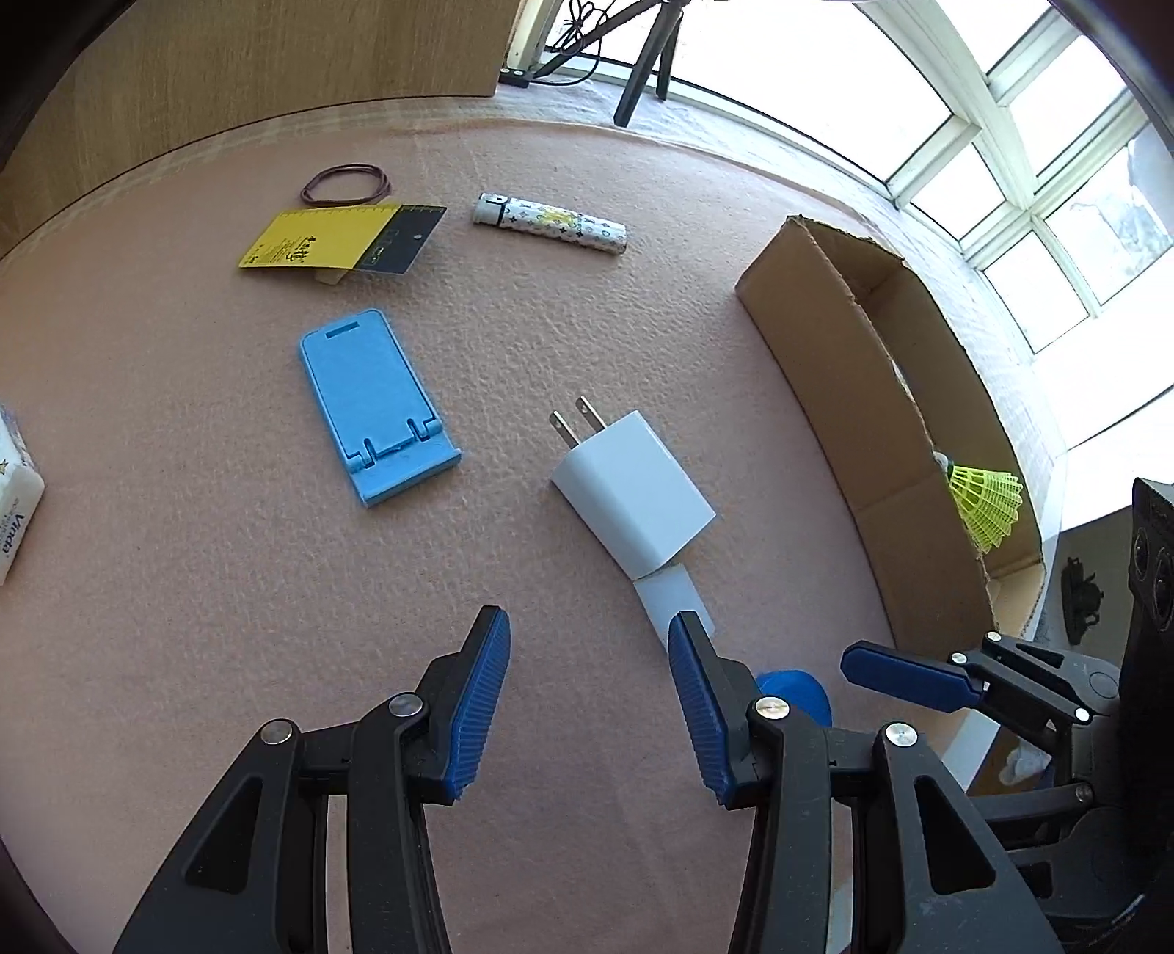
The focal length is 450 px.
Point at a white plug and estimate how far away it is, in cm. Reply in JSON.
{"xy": [621, 478], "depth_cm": 14.3}
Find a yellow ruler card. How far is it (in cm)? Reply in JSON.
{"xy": [303, 236], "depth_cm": 14.8}
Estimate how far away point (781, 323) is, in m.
0.22
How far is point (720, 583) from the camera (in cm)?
16.8
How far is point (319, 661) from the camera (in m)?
0.11
